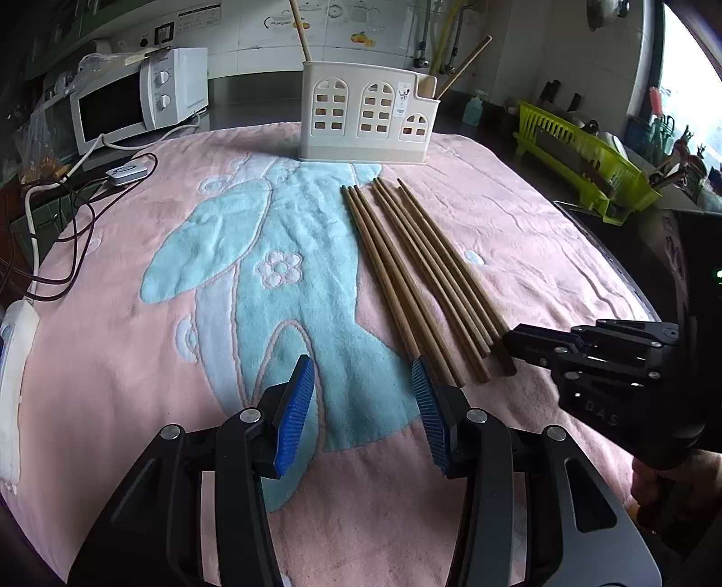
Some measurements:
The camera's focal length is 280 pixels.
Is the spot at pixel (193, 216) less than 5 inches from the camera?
No
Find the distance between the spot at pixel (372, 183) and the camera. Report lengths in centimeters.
31.8 centimeters
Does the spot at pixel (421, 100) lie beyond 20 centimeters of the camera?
Yes
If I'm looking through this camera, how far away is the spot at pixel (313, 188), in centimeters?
29.2 centimeters
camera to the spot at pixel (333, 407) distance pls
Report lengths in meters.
0.140 meters
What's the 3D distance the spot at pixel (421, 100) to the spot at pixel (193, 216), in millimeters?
323 millimeters
